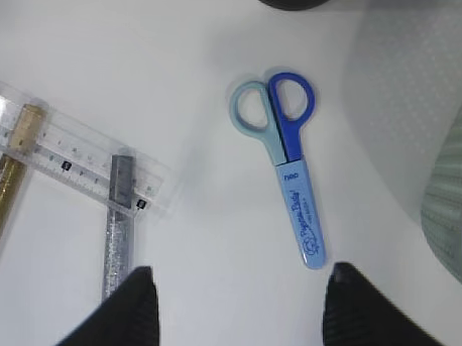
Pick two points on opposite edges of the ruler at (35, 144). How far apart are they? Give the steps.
True size: about 3.8 cm
Edges: (26, 164), (53, 109)
Apparent size = sqrt((53 - 26)^2 + (164 - 109)^2) = 61 px
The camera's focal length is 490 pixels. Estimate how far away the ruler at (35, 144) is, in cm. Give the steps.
Distance from the camera = focal length * true size / apparent size = 490 * 3.8 / 61 = 30.5 cm
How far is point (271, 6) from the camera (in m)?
0.305
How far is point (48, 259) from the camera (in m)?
0.314
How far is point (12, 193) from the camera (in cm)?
30.7
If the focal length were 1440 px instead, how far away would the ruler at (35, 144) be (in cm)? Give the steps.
Distance from the camera = focal length * true size / apparent size = 1440 * 3.8 / 61 = 89.7 cm
